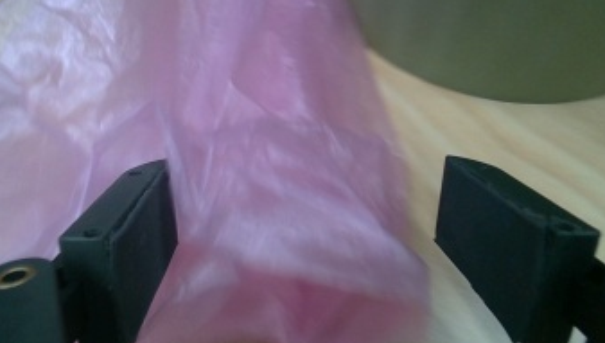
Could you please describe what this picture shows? A close-up view between two dark gripper fingers shows a crinkled, translucent pinkish-purple sheet or bag on a light wood-like surface, with part of a rounded olive-green object behind it.
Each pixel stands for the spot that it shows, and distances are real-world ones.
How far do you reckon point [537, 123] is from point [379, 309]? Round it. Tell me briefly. Just about 11 cm.
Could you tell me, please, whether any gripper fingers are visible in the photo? Yes, they are.
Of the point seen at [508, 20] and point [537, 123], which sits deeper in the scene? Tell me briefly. That would be point [537, 123].
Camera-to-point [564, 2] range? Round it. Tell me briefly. It's roughly 12 cm from the lens.
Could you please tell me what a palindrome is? A palindrome is a word or phrase that reads the same forwards and backwards.
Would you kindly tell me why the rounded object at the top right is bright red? It's actually olive green, not red.
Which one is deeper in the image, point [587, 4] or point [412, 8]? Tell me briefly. The farther one is point [412, 8].
